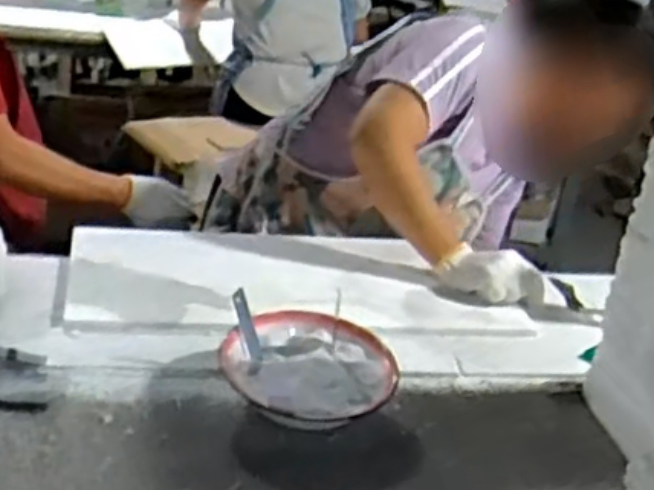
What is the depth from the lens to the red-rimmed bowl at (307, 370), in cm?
105.1
